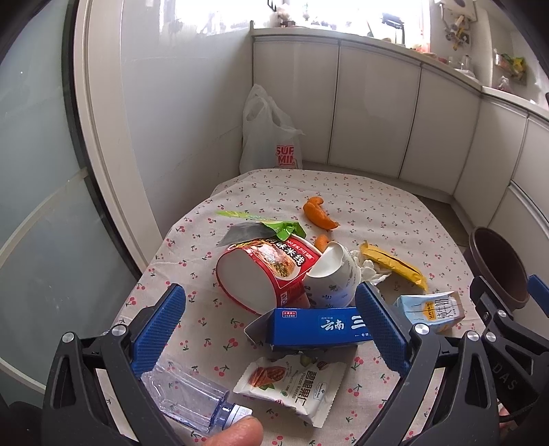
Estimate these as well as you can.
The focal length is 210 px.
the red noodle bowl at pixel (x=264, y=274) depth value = 20.4 centimetres
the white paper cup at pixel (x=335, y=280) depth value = 20.0 centimetres
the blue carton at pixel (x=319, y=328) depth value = 18.2 centimetres
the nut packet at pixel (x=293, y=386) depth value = 17.2 centimetres
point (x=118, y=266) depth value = 26.9 centimetres
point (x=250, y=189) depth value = 48.2 centimetres
